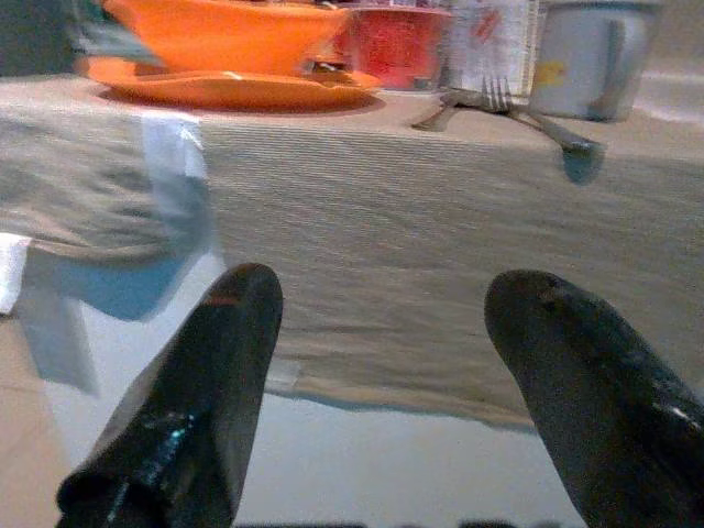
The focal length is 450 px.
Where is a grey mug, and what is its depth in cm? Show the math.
Pixel: (593, 57)
Opposite edges: (539, 47), (643, 65)
Apparent span = sqrt((643 - 539)^2 + (65 - 47)^2) = 106 px
Actual span ≈ 7.6 cm
Depth = focal length * actual span / apparent span = 450 * 7.6 / 106 = 32.3 cm
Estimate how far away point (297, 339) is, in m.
0.319
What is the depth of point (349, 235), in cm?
27.3
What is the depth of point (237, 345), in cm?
6.9
